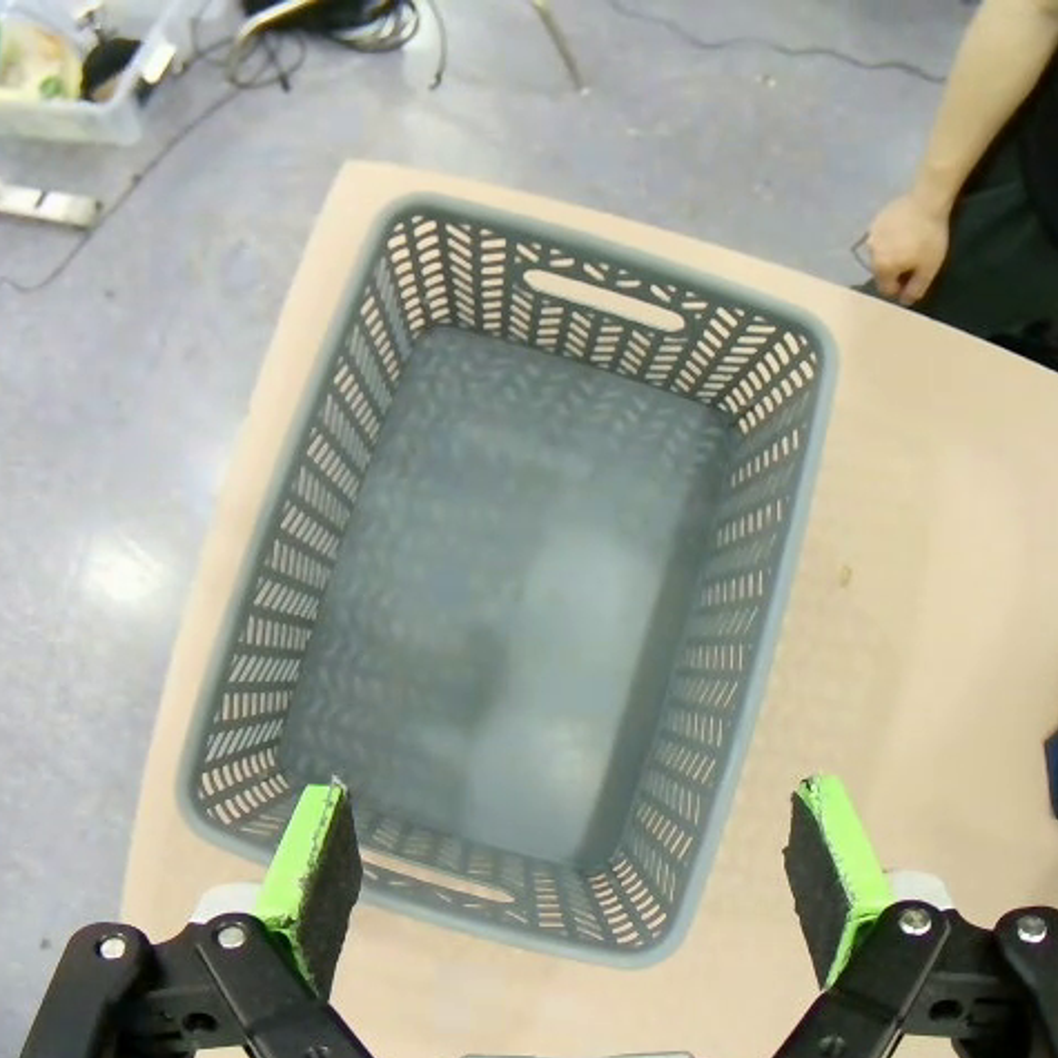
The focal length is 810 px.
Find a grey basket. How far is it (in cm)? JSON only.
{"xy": [513, 584], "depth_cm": 45.2}
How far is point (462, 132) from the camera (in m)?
1.438
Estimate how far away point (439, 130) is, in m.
1.437
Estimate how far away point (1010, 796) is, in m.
0.452
